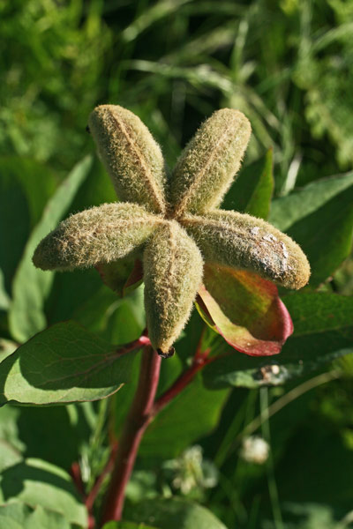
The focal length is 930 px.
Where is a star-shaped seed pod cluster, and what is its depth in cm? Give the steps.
Position in the image: (171, 219)
Edge pixels: (71, 216), (309, 269)
Size in the image = sqrt((309 - 71)^2 + (269 - 216)^2) = 244 px
Physical size: about 5.4 cm
Distance from the camera = focal length * physical size / size in the image = 930 * 5.4 / 244 = 20.6 cm
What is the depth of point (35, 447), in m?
0.282
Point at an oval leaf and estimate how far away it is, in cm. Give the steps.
Position in the image: (244, 310)
Edge pixels: (204, 275), (282, 344)
Size in the image = sqrt((282 - 204)^2 + (344 - 275)^2) = 104 px
Physical size: about 2.5 cm
Distance from the camera = focal length * physical size / size in the image = 930 * 2.5 / 104 = 22.4 cm
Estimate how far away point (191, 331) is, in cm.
26.6
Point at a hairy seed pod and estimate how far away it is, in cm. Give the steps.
Position in the image: (170, 284)
Edge pixels: (163, 354), (176, 222)
Size in the image = sqrt((176 - 163)^2 + (354 - 222)^2) = 133 px
Physical size: about 2.9 cm
Distance from the camera = focal length * physical size / size in the image = 930 * 2.9 / 133 = 20.3 cm
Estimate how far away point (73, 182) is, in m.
0.298
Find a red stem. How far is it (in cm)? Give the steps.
Position in the image: (132, 434)
Edge pixels: (106, 522), (153, 351)
Size in the image = sqrt((153 - 106)^2 + (522 - 351)^2) = 177 px
Physical size: about 4.8 cm
Distance from the camera = focal length * physical size / size in the image = 930 * 4.8 / 177 = 25.2 cm
